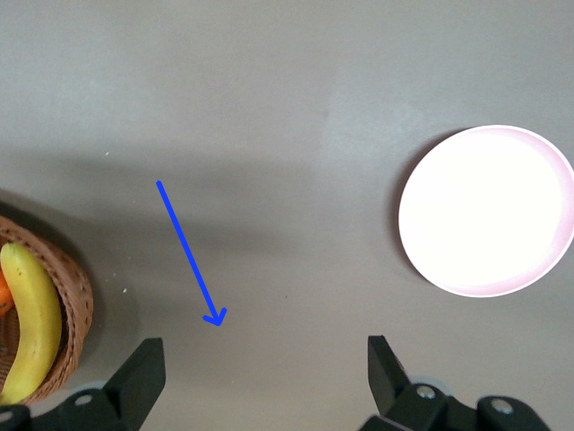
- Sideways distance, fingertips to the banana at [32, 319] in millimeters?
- left: 296 mm
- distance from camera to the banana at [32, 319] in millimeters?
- 413 mm
